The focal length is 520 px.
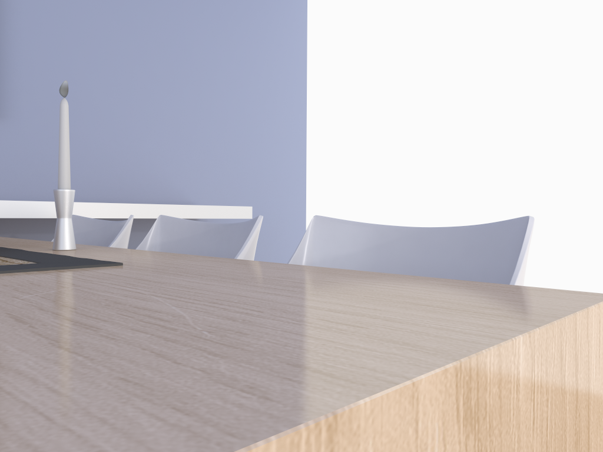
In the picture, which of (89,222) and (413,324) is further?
(89,222)

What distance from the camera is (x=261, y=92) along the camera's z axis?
327 cm

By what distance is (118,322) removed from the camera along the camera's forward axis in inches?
13.5

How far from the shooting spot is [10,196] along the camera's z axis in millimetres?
2247

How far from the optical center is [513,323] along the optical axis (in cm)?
35

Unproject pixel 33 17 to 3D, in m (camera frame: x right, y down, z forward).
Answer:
(-1.18, -0.92, 2.30)

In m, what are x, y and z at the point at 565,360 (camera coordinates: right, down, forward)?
(0.19, 0.10, 0.37)

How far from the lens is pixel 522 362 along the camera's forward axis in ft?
1.03

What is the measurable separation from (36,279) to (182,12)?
8.56 ft

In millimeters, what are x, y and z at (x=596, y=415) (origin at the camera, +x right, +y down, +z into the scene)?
(245, 157, 432)

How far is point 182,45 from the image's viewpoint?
2.85 meters

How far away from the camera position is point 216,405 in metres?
0.19

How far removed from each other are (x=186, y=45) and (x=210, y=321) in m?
2.80

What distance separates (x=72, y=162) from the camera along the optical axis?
243cm

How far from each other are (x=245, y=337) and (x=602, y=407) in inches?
13.1

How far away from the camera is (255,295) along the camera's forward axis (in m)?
0.46

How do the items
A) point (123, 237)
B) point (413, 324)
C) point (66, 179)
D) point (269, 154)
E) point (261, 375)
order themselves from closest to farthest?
point (261, 375) → point (413, 324) → point (66, 179) → point (123, 237) → point (269, 154)

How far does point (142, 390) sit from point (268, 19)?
339 centimetres

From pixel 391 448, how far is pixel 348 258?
813 millimetres

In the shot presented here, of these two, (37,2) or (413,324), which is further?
(37,2)

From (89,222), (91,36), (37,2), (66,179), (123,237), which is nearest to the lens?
(66,179)

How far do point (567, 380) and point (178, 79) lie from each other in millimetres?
2764

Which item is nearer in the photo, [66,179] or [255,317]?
[255,317]
